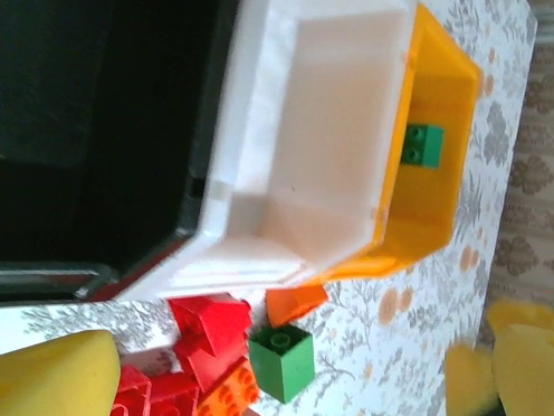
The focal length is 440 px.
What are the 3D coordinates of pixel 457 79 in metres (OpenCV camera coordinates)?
(0.139, -0.099, 0.324)

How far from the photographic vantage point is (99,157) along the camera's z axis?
0.190 m

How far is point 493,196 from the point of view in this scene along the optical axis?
648mm

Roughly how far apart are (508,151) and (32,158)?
2.252 feet

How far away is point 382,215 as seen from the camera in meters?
0.246

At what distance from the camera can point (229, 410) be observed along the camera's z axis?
0.269m

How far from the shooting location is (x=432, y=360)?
0.575 metres

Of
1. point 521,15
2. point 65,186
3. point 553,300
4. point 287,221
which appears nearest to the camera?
point 65,186

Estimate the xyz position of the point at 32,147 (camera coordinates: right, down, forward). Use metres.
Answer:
(-0.100, -0.025, 0.181)

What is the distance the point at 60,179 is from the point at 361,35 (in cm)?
17.8

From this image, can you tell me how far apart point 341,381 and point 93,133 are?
31.8 centimetres

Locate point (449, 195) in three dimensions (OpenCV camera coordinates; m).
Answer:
(0.134, -0.010, 0.330)

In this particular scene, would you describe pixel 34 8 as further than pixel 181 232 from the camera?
Yes

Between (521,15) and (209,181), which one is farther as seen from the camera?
(521,15)

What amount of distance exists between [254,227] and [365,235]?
7.6 cm

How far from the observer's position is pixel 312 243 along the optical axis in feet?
0.863

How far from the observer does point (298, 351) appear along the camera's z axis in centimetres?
29.3

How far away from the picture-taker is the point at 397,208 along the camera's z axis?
0.356 meters

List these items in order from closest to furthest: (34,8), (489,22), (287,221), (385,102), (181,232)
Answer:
(181,232) → (34,8) → (385,102) → (287,221) → (489,22)

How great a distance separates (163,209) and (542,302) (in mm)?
735

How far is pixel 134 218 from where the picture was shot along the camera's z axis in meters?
0.170

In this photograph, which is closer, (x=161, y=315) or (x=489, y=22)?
(x=161, y=315)

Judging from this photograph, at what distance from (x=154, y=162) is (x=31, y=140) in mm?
59
